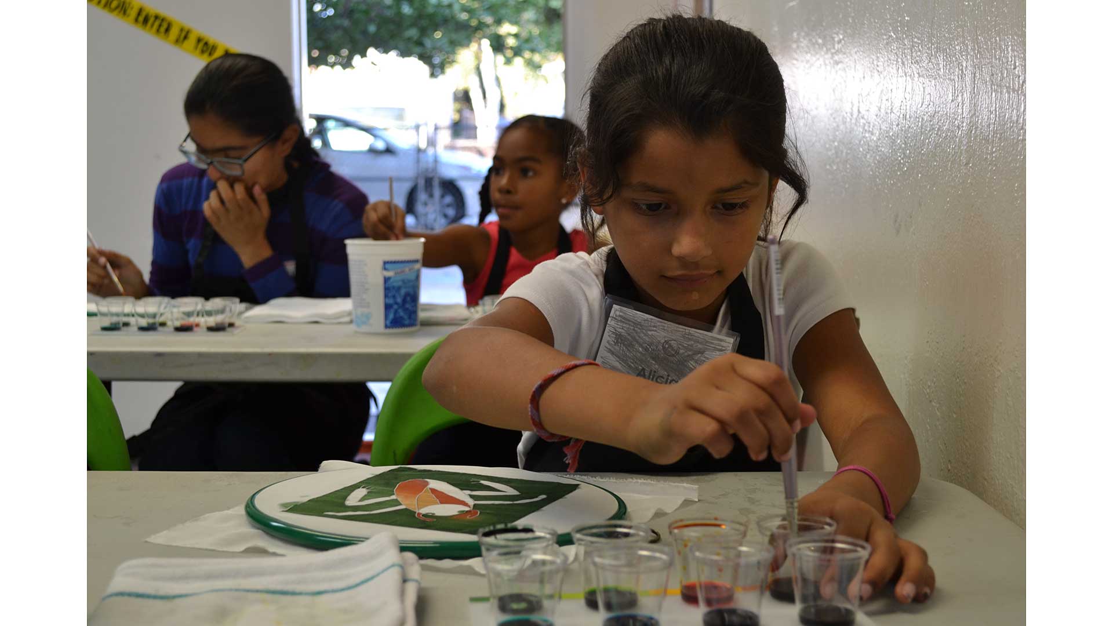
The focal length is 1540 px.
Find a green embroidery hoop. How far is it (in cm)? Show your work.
Pixel: (411, 536)
Endpoints: (247, 516), (625, 509)
Apparent span = sqrt((625 - 247)**2 + (516 - 509)**2) = 378 px
Physical span ~ 27.1 cm
Depth = focal length * physical span / apparent span = 1540 * 27.1 / 378 = 110.4 cm
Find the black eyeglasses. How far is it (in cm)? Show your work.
Pixel: (222, 162)
Endpoints: (187, 160), (280, 134)
Apparent span = sqrt((280 - 187)**2 + (160 - 134)**2) = 97 px
Physical span ~ 13.6 cm
Depth = focal length * physical span / apparent span = 1540 * 13.6 / 97 = 215.9 cm
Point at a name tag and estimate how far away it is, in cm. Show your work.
Pixel: (657, 342)
Endpoints: (603, 335), (734, 351)
Apparent span = sqrt((734 - 603)**2 + (351 - 335)**2) = 132 px
Physical span ~ 11.5 cm
Depth = focal length * physical span / apparent span = 1540 * 11.5 / 132 = 134.2 cm
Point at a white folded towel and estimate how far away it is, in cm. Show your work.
Pixel: (342, 311)
Endpoints: (244, 313), (471, 313)
Apparent span = 471 - 244 = 227 px
Physical span ~ 28.6 cm
Depth = focal length * physical span / apparent span = 1540 * 28.6 / 227 = 194.0 cm
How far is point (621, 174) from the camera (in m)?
1.292
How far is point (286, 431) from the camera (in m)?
1.863
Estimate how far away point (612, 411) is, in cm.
111.1
